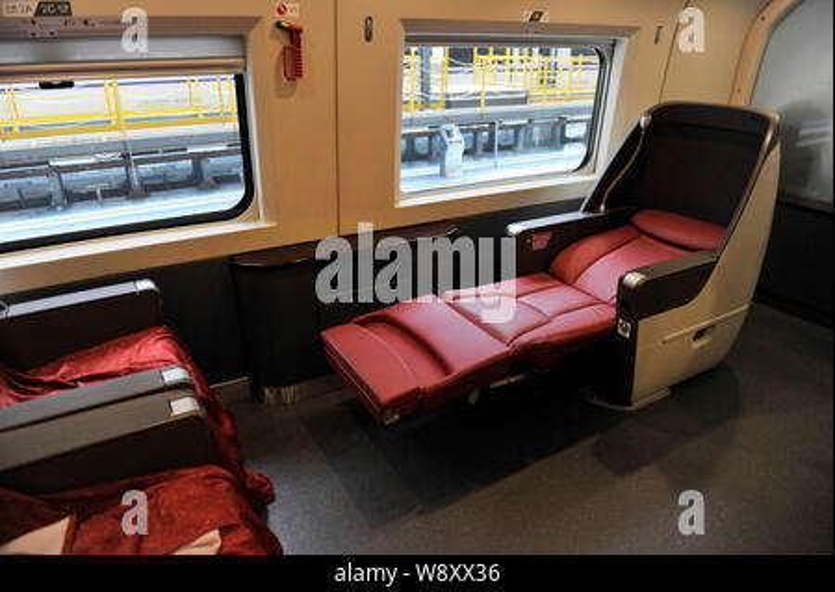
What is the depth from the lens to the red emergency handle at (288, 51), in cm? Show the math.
Opposite edges: (287, 21), (297, 80)
Physical size parallel to the image plane ≈ 26.4 cm
Apparent size = √((297 - 287)² + (80 - 21)²) = 60 px
Focal length ≈ 540 px
Distance = focal length × physical size / apparent size = 540 × 26.4 / 60 = 237.6 cm
